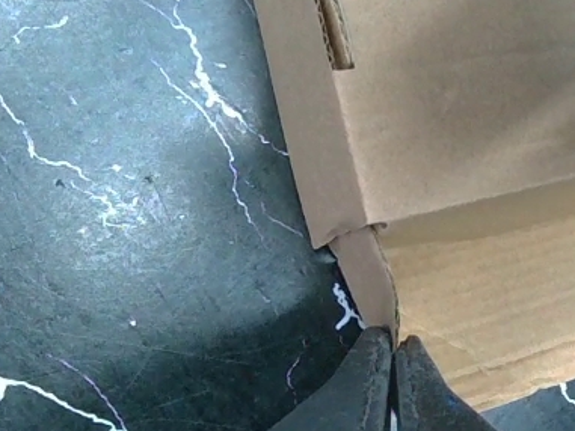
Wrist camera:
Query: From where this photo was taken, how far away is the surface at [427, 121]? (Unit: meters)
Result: 0.131 meters
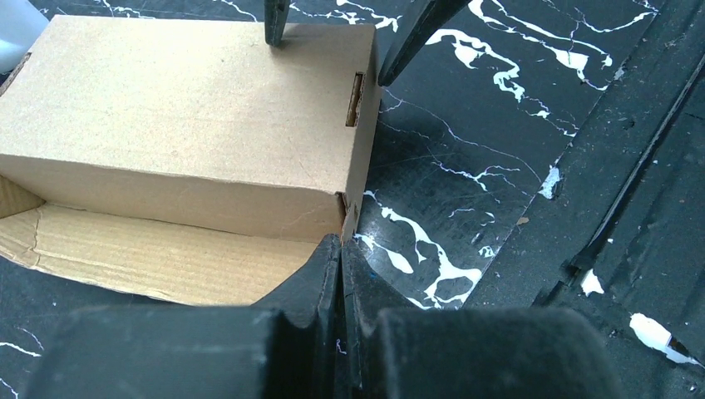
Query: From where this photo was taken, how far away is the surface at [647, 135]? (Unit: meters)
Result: 0.199 meters
